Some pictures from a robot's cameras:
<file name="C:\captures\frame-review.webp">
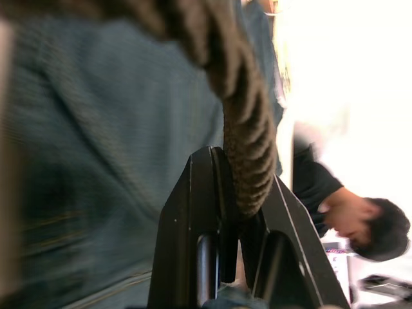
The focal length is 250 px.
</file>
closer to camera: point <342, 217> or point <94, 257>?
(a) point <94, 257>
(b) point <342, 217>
(a)
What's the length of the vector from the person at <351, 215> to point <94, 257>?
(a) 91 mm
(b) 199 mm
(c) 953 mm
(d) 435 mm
(c)
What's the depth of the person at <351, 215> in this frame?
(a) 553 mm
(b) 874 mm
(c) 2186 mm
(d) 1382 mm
(b)
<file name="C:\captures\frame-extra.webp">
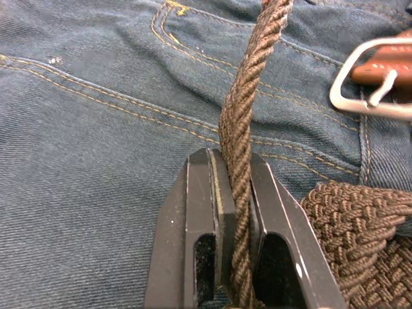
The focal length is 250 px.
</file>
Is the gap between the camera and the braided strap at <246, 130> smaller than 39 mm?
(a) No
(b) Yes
(a)
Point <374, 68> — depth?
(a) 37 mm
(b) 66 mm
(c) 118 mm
(c)
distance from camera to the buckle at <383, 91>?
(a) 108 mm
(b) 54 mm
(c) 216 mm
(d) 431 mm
(a)
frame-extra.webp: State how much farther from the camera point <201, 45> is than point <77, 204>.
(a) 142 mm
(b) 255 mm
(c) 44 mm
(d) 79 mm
(c)
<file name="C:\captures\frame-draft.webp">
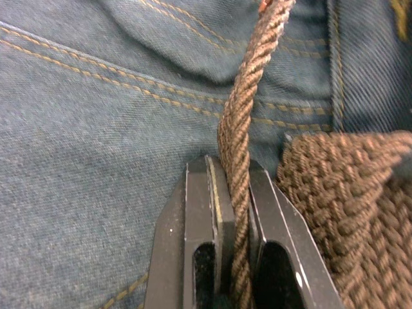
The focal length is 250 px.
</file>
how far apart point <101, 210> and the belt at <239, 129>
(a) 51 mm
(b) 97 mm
(a)
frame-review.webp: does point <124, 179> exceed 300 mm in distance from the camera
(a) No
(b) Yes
(a)
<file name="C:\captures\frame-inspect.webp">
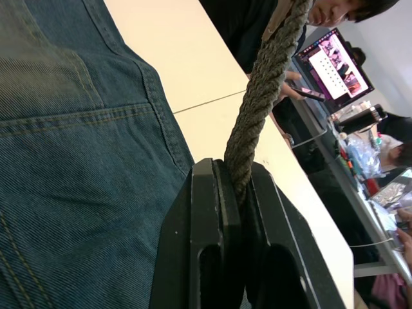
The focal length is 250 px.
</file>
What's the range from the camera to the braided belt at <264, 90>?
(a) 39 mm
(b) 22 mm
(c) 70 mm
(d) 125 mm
(c)
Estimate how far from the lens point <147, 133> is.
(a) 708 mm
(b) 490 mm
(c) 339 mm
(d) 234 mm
(d)
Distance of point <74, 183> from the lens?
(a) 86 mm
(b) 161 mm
(b)
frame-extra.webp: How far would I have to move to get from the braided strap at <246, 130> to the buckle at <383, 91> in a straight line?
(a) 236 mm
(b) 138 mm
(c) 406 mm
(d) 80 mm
(d)
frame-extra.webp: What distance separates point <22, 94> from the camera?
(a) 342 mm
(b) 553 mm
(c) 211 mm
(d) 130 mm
(d)
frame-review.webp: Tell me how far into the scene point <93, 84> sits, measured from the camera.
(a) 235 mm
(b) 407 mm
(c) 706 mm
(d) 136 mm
(d)
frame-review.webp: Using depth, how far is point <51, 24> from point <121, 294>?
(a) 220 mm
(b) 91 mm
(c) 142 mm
(c)
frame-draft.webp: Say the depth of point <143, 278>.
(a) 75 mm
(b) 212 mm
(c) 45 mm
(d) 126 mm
(a)
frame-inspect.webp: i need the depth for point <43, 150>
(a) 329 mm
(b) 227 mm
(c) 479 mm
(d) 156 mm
(d)
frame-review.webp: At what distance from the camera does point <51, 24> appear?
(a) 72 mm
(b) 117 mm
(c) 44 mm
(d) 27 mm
(b)
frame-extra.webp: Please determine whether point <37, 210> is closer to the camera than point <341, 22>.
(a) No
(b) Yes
(b)
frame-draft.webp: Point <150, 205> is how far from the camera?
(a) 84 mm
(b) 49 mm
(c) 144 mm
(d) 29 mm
(a)
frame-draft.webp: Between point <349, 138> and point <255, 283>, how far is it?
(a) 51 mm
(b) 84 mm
(a)
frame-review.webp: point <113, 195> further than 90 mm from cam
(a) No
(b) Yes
(b)
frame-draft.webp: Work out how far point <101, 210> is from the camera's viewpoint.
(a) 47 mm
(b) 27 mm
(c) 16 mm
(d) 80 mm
(d)
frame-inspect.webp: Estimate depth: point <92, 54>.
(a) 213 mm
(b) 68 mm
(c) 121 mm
(a)
